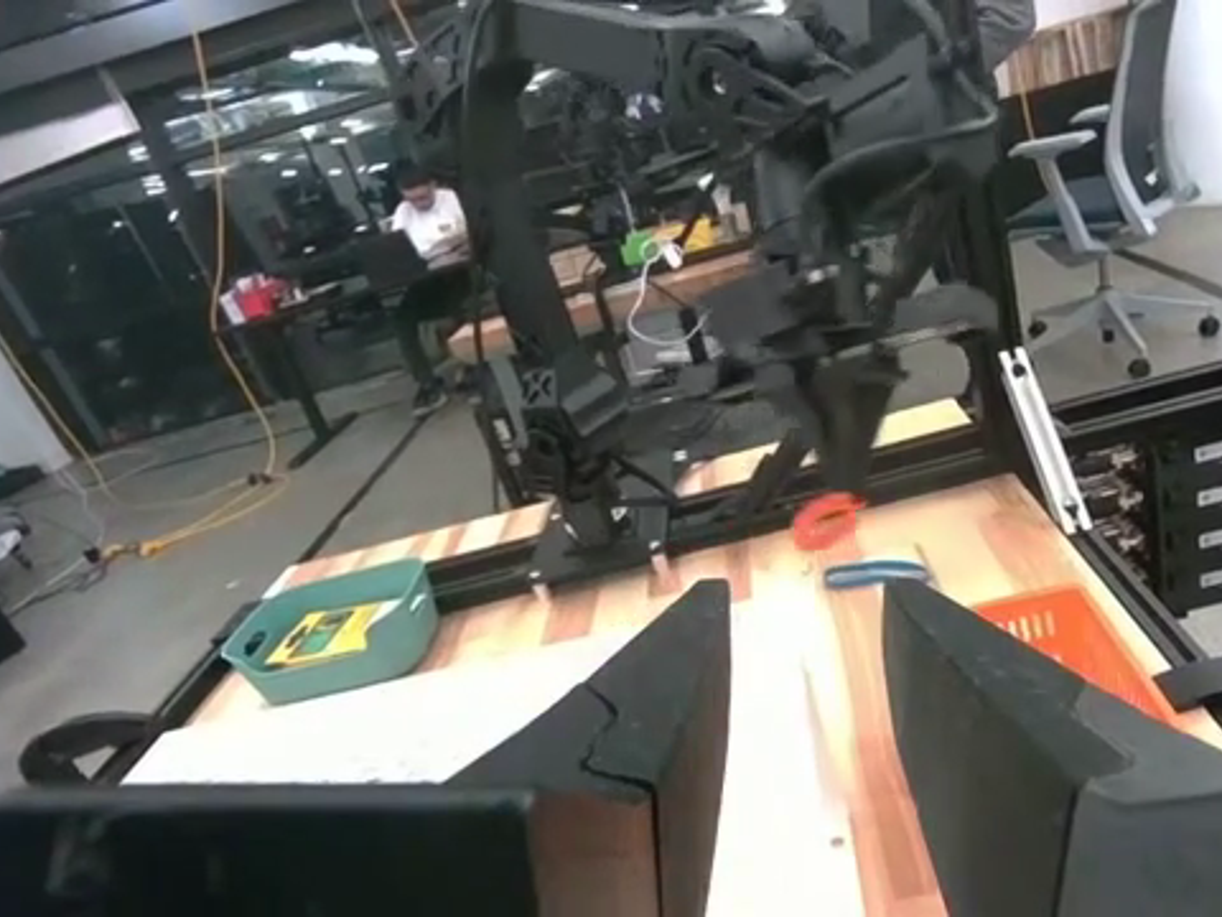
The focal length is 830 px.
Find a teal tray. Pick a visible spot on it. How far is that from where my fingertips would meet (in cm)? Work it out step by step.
Where the fingertips would meet: at (814, 610), depth ≈ 11.0 cm
Teal tray: at (403, 632), depth ≈ 65.3 cm
Ahead = object depth - fingertip depth = 65.3 - 11.0 = 54.3 cm
Right of the fingertips ≈ -27.6 cm
Down from the fingertips ≈ 11.3 cm
Straight-line distance = √(ahead² + right² + down²) = √(54.3² + (-27.6)² + 11.3²) = 62.0 cm
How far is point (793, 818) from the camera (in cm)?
43.3
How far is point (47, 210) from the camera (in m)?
4.054
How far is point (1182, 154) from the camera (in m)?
2.617
